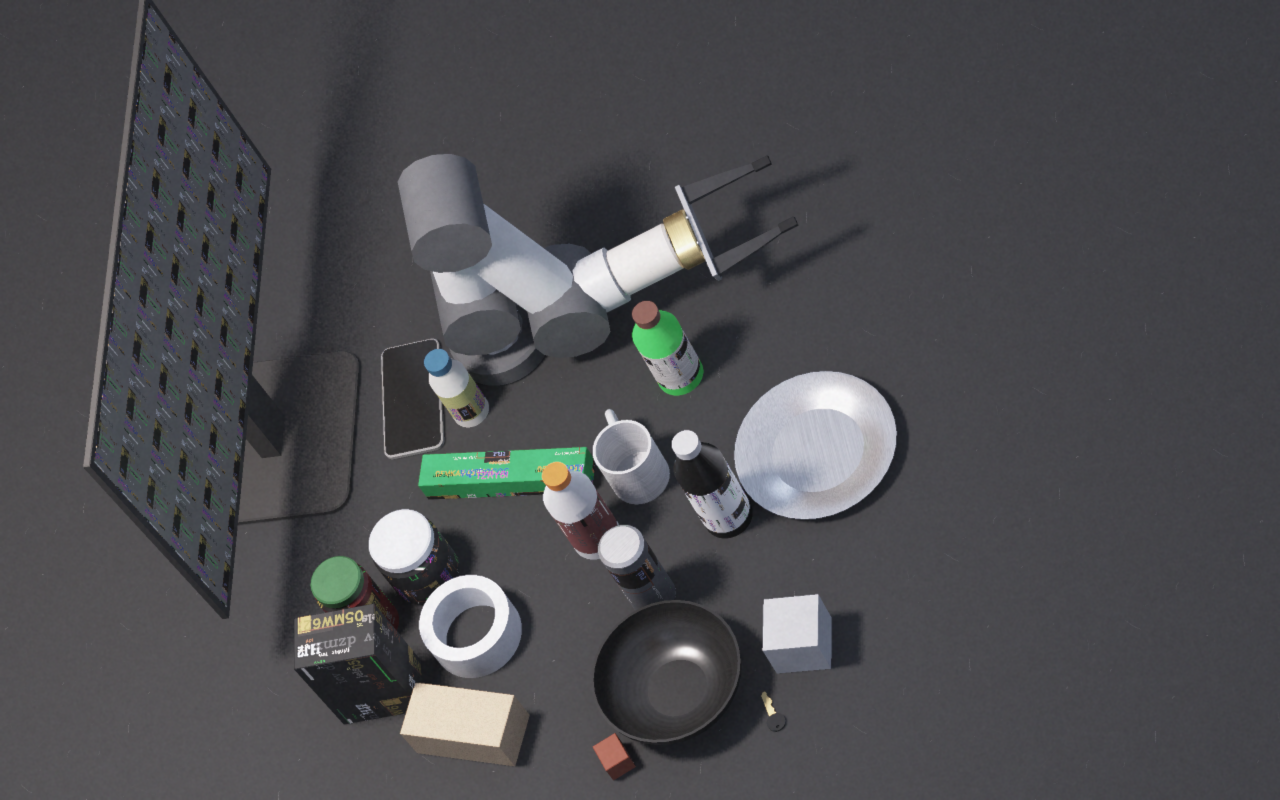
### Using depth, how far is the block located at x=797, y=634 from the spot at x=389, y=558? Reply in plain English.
It comes to 1.6 ft.

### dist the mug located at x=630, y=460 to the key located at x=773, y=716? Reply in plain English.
Roughly 1.3 ft.

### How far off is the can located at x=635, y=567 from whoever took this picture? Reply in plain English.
Looks like 12.3 ft.

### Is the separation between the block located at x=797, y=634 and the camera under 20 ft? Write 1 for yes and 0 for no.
1

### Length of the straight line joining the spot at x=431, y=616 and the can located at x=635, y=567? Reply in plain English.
Looks like 0.9 ft.

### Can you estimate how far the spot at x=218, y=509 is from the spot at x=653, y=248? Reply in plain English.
Estimated: 1.9 ft.

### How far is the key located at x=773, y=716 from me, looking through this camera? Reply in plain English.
About 12.3 ft from the camera.

